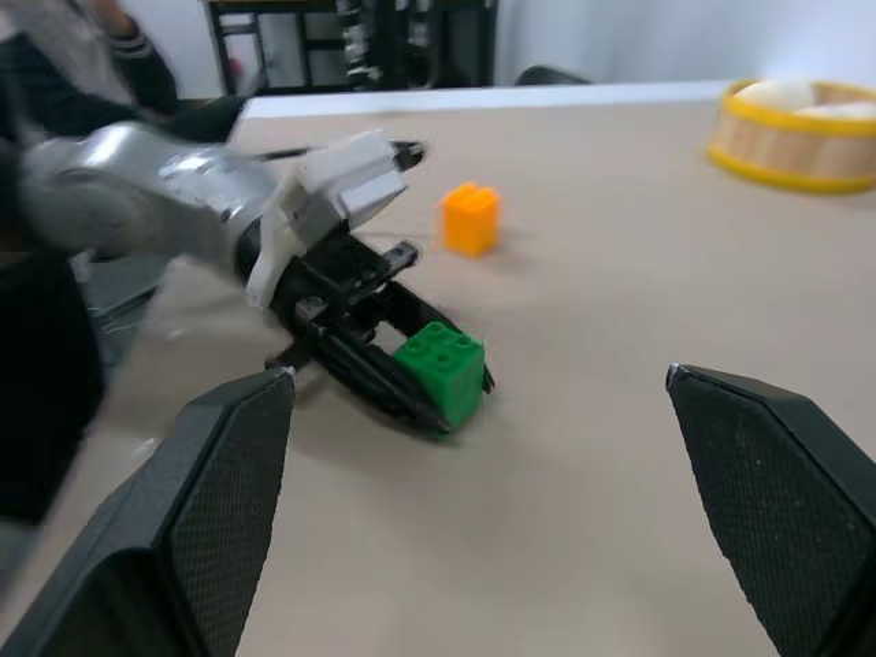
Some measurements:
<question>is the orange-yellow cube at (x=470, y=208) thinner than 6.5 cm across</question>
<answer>Yes</answer>
